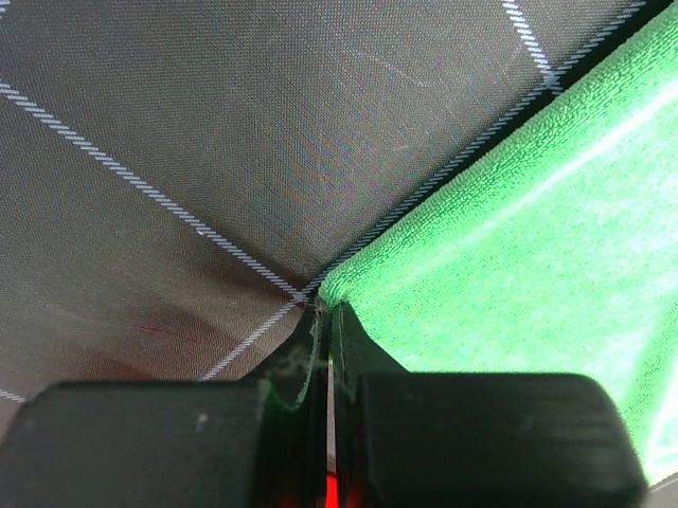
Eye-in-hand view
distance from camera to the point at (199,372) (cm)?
16.7 cm
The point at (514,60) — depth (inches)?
4.6 in
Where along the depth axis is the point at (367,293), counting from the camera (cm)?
14.4 cm
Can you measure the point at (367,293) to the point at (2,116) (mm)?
114 mm
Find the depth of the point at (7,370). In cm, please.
15.1 cm
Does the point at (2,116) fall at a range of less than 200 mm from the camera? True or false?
true
